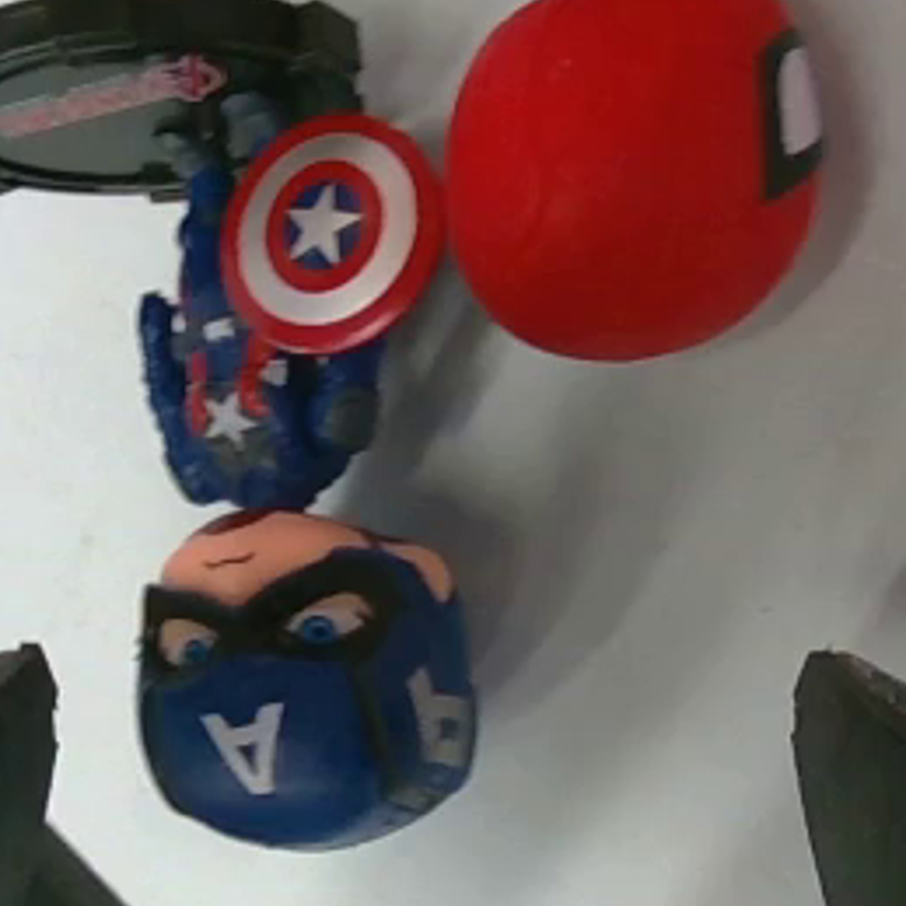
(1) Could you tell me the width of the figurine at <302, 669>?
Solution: ~0.038 meters.
